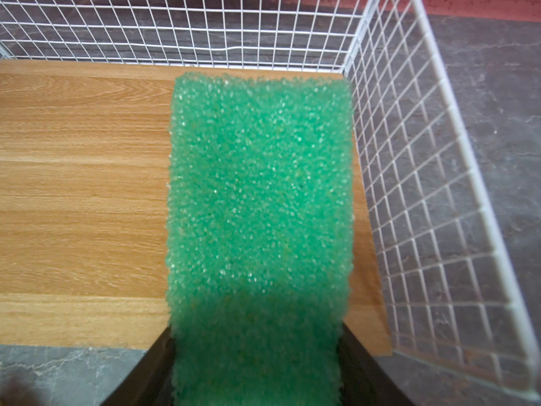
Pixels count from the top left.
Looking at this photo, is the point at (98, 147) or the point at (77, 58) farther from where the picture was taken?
point at (77, 58)

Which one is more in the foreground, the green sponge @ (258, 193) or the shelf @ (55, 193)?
green sponge

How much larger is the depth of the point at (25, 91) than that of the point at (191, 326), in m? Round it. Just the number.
0.08

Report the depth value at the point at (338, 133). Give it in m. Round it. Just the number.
0.08

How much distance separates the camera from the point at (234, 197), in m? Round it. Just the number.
0.08

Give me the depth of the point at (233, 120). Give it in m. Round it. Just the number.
0.08

